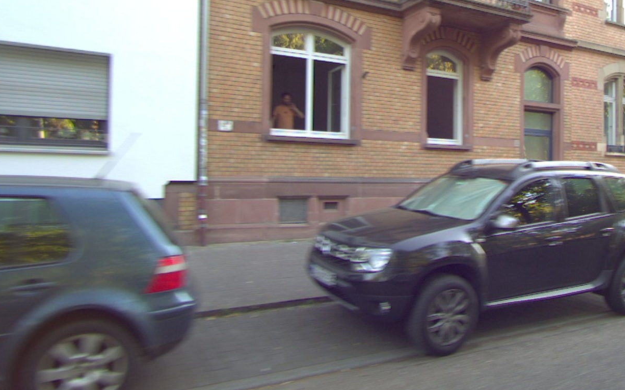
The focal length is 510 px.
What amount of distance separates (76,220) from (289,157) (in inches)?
255

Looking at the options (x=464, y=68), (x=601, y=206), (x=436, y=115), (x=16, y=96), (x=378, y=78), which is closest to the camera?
(x=601, y=206)

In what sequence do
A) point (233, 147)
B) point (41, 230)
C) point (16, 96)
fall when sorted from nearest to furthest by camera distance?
point (41, 230) → point (16, 96) → point (233, 147)

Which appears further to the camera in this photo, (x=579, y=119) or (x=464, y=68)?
(x=579, y=119)

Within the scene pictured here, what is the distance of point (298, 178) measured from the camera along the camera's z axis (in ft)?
32.2

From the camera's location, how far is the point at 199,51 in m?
9.01

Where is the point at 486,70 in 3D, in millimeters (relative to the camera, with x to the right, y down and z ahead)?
(4098, -2826, 11500)

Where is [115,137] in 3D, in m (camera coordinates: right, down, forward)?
(-3.07, -0.89, 8.60)

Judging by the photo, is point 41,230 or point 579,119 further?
point 579,119

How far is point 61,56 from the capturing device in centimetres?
851

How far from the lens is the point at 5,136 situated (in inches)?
329

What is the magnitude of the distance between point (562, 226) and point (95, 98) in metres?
7.27

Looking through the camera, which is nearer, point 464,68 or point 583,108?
point 464,68

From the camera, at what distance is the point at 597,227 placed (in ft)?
17.2

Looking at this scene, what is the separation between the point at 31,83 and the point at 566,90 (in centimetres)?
1178

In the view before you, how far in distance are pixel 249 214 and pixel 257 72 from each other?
2.49 metres

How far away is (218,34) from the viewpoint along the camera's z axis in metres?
9.25

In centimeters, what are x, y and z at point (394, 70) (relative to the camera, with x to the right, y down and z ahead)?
(175, -255, 1064)

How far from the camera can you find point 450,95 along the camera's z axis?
1448 centimetres

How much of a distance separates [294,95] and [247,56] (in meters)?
6.79

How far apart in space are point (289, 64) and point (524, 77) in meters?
6.96

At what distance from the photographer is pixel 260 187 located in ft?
31.4

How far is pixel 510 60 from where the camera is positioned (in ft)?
39.2
